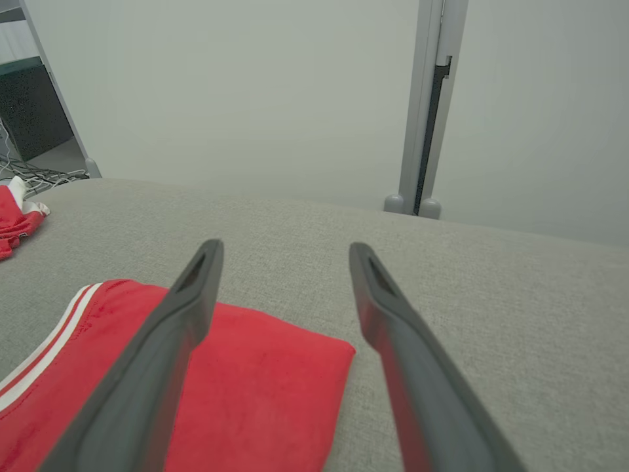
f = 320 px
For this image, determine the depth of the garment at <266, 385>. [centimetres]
18.4 cm
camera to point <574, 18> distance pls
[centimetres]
44.4 cm
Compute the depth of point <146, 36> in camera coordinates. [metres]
0.682 m
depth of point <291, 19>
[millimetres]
566 mm
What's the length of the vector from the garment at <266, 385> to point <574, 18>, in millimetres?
608 mm
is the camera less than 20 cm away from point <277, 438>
Yes
